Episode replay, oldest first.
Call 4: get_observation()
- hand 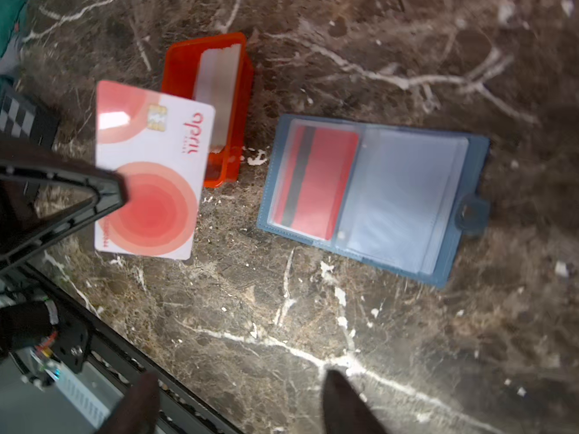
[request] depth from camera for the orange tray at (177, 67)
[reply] 29.7 centimetres.
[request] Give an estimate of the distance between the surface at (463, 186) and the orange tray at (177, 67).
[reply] Just about 28.0 centimetres.
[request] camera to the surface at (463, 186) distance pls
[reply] Estimated at 23.1 centimetres.
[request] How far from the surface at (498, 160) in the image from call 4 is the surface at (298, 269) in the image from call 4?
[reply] About 16.5 centimetres.
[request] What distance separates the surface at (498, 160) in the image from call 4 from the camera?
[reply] The camera is 23.2 centimetres from the surface at (498, 160) in the image from call 4.
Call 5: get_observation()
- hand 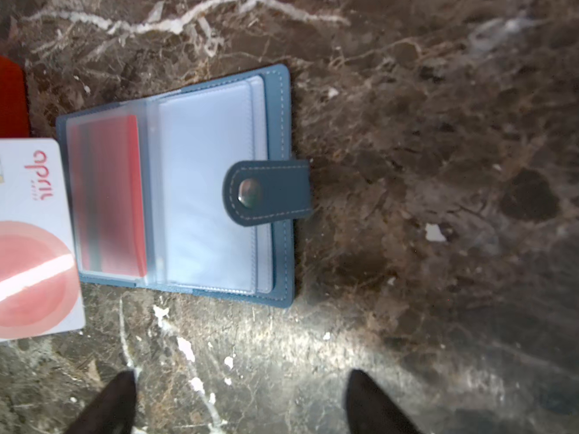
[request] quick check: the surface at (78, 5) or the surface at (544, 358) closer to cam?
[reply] It looks like the surface at (544, 358) is nearer.
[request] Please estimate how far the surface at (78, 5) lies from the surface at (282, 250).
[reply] That's roughly 19.7 centimetres.
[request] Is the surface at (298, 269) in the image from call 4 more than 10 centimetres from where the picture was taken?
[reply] Yes.
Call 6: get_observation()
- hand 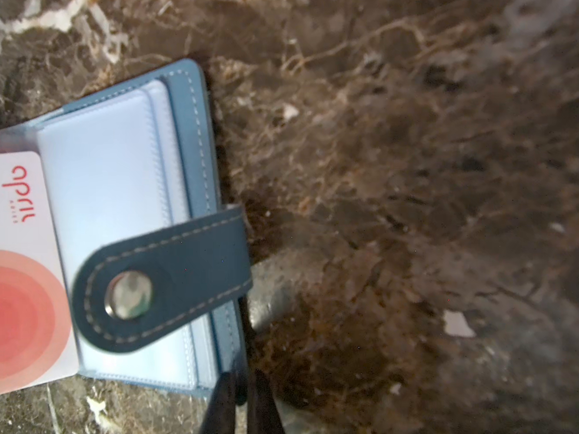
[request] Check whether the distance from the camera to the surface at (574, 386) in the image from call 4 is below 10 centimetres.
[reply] No.
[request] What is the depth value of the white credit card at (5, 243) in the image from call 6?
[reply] Estimated at 9.4 centimetres.
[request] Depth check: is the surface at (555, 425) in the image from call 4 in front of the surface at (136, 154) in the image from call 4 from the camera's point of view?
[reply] No.
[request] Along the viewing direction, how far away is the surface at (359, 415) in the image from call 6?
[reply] It's 9.3 centimetres away.
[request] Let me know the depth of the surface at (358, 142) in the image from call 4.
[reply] The camera is 25.3 centimetres from the surface at (358, 142) in the image from call 4.
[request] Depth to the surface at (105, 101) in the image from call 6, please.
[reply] It's roughly 9.2 centimetres from the lens.
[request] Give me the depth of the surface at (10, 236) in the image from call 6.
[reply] The depth is 9.5 centimetres.
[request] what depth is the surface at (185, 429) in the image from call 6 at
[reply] I'd say 11.0 centimetres.
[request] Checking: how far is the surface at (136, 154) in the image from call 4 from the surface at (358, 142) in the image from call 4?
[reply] Estimated: 17.7 centimetres.
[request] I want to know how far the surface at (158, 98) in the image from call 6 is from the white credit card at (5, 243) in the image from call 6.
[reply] Somewhere around 8.1 centimetres.
